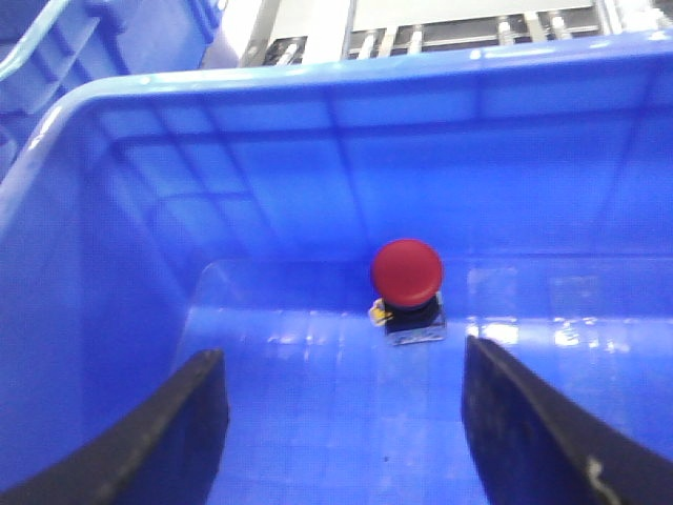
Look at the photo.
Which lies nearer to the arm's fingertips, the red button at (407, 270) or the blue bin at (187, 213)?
red button
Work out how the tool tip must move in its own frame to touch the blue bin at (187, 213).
left 9.5 cm, down 2.8 cm, forward 21.9 cm
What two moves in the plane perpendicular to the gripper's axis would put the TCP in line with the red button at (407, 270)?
right 3.5 cm, down 3.5 cm
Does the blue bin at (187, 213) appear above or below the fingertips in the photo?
above
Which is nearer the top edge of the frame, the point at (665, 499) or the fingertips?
the fingertips
